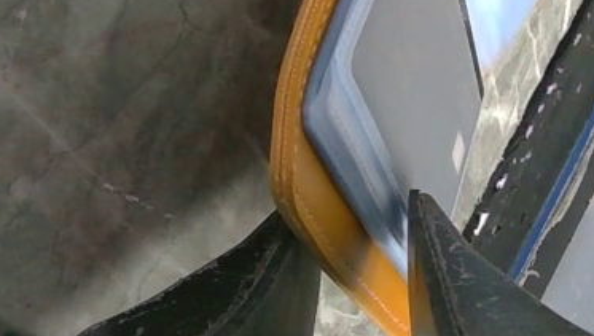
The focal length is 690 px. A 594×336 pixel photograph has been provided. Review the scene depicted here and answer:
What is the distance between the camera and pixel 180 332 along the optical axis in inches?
3.05

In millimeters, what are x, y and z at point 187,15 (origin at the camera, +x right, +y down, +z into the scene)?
(-20, -28, 128)

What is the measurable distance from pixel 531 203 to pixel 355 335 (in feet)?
0.37

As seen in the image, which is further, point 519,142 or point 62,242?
point 519,142

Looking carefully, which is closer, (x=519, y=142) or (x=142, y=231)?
(x=142, y=231)

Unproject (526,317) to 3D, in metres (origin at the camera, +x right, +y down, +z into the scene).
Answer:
(0.027, 0.017, 0.078)

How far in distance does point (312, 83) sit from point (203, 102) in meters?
0.04

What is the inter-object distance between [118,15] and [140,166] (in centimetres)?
3.1

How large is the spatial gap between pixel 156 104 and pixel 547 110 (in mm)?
187

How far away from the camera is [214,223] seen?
6.21 inches

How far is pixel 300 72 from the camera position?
11.0 cm

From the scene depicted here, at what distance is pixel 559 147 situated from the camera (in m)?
0.29

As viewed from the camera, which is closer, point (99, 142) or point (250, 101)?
point (99, 142)

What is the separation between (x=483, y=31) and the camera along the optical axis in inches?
7.61

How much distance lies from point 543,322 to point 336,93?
5.3 centimetres

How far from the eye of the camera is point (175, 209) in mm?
148

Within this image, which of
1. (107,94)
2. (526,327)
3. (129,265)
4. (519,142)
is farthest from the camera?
(519,142)

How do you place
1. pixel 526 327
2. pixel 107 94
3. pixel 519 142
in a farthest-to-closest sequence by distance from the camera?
pixel 519 142, pixel 107 94, pixel 526 327

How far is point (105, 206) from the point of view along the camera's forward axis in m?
0.13

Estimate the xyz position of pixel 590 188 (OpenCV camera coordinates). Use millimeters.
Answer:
(153, 11, 343)

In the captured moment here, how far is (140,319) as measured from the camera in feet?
0.27

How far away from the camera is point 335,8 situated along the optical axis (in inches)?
4.56
